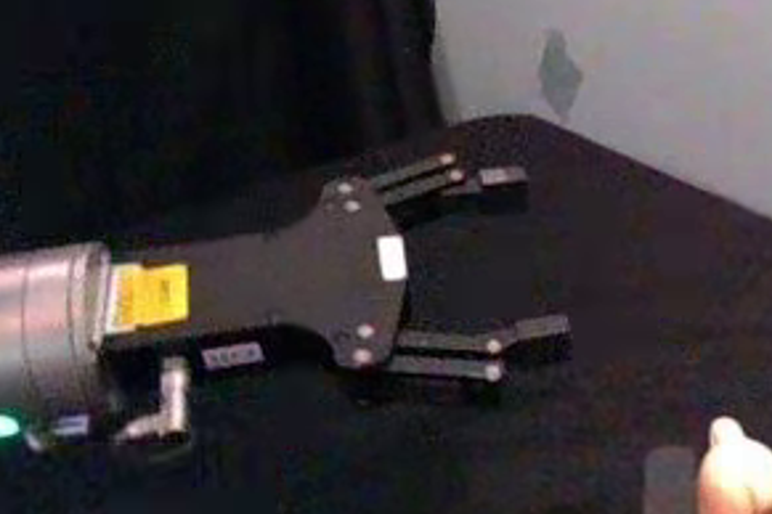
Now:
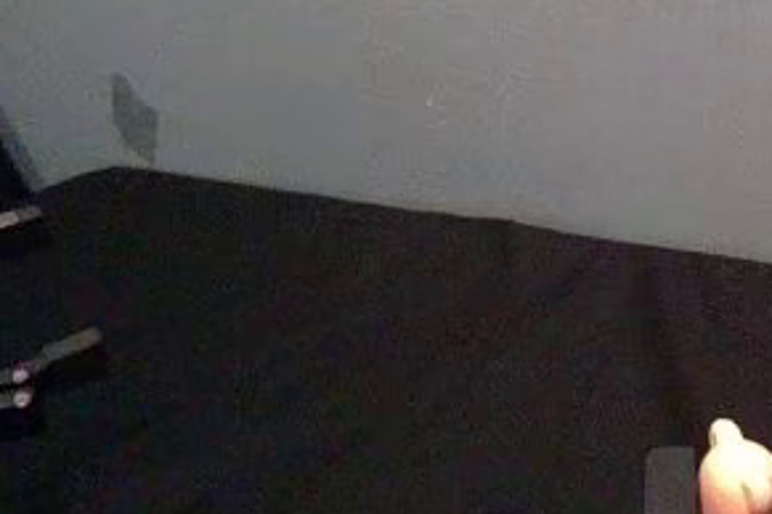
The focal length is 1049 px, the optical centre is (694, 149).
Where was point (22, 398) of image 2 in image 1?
[493, 371]
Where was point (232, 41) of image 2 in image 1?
[680, 26]
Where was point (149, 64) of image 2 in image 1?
[590, 29]
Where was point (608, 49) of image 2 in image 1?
out of view
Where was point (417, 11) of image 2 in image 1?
out of view
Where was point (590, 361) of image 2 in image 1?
out of view
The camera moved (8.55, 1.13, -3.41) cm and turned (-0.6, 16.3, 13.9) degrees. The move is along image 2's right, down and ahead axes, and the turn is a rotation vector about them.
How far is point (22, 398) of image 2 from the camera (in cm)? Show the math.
Same point in image 1: (493, 371)
Lens distortion: too large to triangulate
Estimated depth ≈ 34.6 cm
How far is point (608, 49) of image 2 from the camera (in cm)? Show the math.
Same point in image 1: out of view, so can't triangulate
Estimated depth ≈ 52.2 cm
